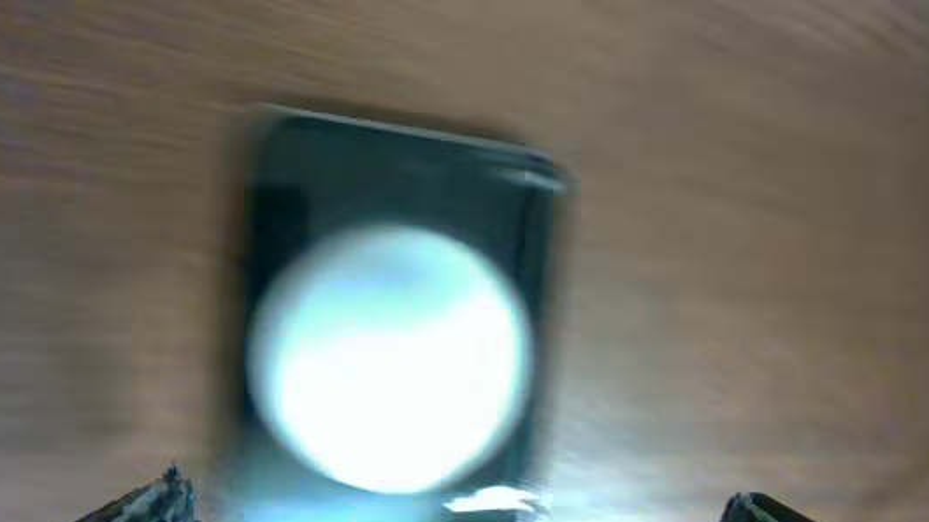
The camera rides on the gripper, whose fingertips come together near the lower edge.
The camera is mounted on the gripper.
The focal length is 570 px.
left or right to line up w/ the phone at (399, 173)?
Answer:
left
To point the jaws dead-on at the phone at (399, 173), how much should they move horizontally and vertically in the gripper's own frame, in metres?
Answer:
left 0.01 metres, up 0.05 metres
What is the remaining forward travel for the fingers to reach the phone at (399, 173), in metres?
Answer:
0.05 metres
